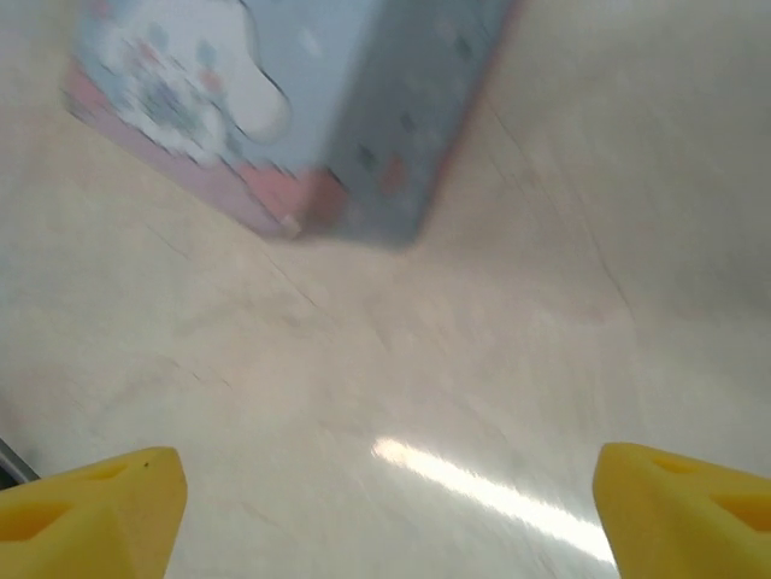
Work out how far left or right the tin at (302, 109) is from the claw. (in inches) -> Left by 1.0 inches
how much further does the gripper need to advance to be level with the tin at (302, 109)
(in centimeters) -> 7.8 centimeters
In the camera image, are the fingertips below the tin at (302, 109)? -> Yes
